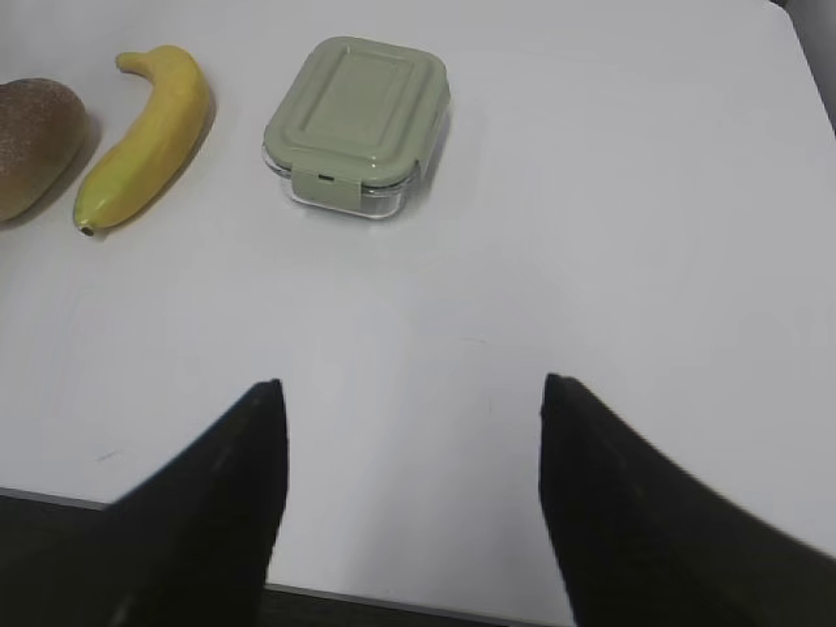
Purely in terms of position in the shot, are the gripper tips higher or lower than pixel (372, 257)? Lower
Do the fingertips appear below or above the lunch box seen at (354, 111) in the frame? Below
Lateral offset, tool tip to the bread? Left 0.239 metres
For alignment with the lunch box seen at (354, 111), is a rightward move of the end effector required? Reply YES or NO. NO
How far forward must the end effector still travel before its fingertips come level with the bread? 0.324 metres
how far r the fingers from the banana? 0.393 metres
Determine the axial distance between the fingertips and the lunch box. 0.344 metres
